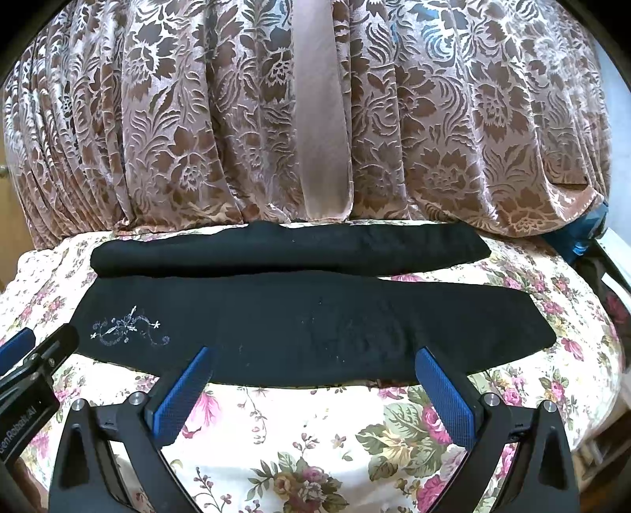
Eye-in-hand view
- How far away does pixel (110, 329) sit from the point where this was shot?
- 0.258 m
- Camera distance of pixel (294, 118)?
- 0.445 m
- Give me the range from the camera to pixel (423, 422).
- 0.198 m
